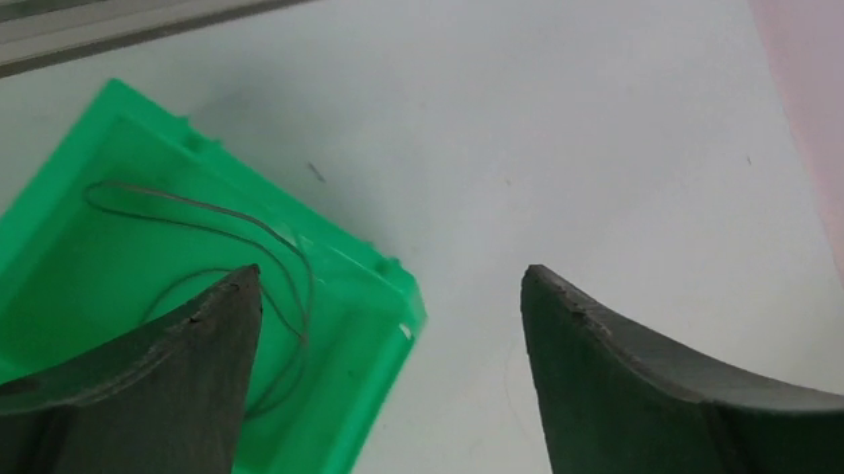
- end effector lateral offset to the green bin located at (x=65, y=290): left 144 millimetres
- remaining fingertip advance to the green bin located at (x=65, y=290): 54 millimetres
